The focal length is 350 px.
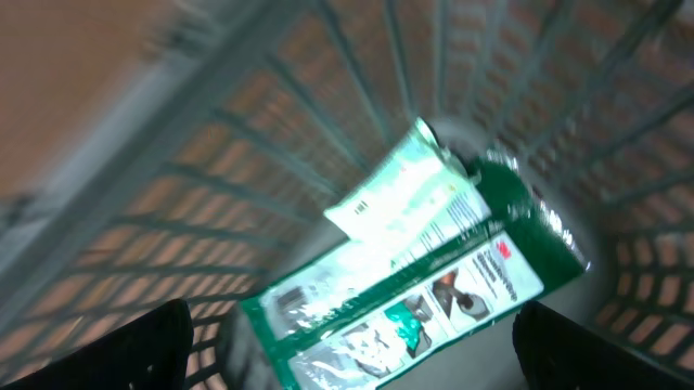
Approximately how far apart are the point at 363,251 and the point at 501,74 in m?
0.193

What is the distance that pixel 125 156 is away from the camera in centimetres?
14.8

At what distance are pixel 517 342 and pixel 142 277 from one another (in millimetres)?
209

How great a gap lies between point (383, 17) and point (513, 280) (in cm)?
24.3

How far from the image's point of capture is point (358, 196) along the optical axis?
34.5 cm

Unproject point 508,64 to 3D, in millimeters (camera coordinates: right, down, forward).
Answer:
(106, -88, 234)

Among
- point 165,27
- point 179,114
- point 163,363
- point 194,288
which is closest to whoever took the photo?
point 163,363

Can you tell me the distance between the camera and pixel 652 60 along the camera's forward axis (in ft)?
0.521

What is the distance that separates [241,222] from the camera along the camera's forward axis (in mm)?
248

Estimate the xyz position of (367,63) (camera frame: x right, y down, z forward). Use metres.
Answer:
(0.011, -0.083, 0.220)

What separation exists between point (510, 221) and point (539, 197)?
0.034m

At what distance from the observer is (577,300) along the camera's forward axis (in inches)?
11.77

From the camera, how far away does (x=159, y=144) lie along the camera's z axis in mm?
156

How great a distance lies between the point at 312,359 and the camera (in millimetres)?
335

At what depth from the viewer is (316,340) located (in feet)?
1.107

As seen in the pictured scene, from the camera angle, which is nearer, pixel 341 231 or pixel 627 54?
pixel 627 54

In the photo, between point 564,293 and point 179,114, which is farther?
point 564,293

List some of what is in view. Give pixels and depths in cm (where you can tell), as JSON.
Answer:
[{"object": "green-and-white packet", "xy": [410, 257], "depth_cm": 33.1}, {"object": "grey wire basket", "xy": [195, 163]}]
